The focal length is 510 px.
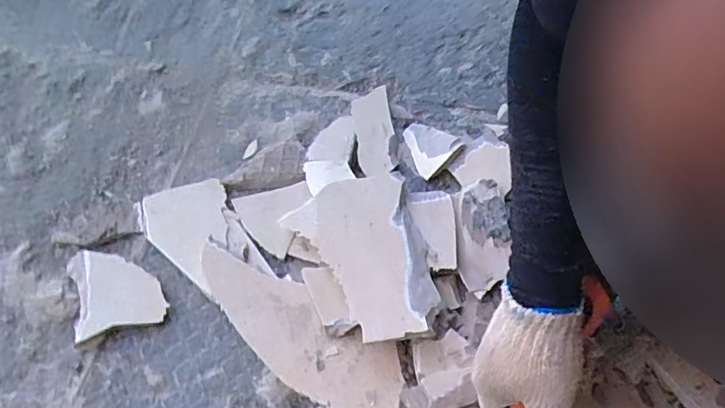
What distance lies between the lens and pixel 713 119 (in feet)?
1.47

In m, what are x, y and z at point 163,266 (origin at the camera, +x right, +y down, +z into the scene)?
(-0.225, 0.070, 0.573)

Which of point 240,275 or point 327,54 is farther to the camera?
point 327,54

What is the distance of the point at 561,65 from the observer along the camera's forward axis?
1.312 ft

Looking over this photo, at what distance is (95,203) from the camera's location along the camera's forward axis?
23.84 inches

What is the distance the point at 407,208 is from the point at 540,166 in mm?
173

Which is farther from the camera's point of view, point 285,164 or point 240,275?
point 285,164

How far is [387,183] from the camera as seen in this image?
1.971 feet

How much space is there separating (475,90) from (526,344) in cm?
42.4

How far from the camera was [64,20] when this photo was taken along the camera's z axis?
679mm

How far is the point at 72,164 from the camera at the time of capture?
0.63 metres

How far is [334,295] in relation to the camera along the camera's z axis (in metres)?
0.53

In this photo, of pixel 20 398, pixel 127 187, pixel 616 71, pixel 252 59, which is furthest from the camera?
pixel 252 59

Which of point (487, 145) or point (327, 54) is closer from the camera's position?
point (487, 145)

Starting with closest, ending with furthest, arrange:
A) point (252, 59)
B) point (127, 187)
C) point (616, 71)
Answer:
point (616, 71), point (127, 187), point (252, 59)

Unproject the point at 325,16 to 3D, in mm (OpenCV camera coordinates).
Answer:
(-55, -282, 762)

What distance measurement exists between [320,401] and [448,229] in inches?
9.04

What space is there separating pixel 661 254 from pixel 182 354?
1.640 ft

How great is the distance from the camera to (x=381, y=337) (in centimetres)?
50.6

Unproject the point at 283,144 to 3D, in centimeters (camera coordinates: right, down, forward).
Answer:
(-10.1, -7.7, 65.1)

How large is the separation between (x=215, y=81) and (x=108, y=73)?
136 millimetres

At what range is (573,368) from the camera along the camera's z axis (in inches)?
14.91

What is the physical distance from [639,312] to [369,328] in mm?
273
